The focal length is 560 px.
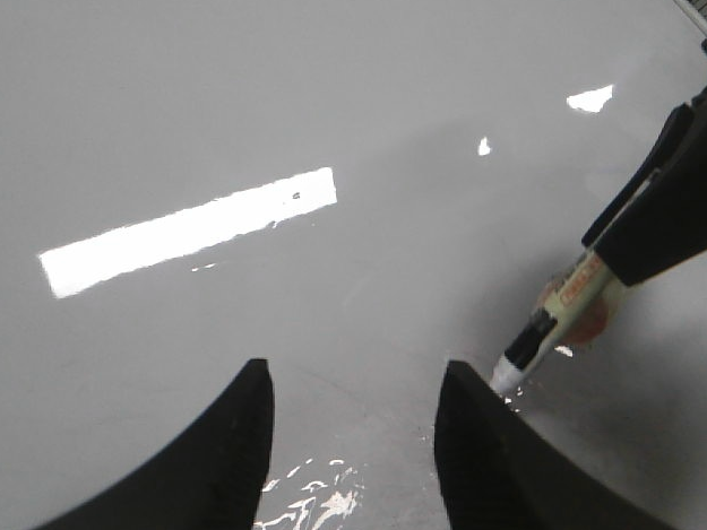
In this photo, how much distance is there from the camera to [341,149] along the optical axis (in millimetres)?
301

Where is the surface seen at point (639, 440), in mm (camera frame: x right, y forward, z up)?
(141, 281, -86)

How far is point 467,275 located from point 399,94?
0.125 m

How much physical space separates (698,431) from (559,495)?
28.2 cm

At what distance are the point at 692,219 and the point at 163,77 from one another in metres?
0.247

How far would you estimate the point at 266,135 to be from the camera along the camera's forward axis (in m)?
0.287

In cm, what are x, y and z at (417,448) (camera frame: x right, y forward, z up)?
(2.7, 23.4, -7.5)

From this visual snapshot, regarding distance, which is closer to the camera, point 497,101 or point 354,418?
point 354,418

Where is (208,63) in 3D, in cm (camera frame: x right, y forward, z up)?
(-7.8, 29.7, 10.8)

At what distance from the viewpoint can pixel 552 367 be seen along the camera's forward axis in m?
0.285

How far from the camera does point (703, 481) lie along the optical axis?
0.283m

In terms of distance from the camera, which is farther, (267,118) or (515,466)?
(267,118)

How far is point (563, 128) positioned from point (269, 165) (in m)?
0.224

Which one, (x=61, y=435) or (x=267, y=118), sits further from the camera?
(x=267, y=118)

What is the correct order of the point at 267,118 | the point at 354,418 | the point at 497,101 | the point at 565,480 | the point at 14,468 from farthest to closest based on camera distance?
the point at 497,101
the point at 267,118
the point at 354,418
the point at 14,468
the point at 565,480

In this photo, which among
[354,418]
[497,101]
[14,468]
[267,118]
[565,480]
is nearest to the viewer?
[565,480]

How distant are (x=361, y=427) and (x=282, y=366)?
0.040 meters

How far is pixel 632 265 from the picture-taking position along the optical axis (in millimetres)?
225

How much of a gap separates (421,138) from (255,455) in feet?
0.861

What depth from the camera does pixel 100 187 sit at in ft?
0.777

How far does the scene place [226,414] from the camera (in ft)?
0.294

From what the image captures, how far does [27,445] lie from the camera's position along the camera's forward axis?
188 mm

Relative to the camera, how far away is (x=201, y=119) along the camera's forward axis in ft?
0.906
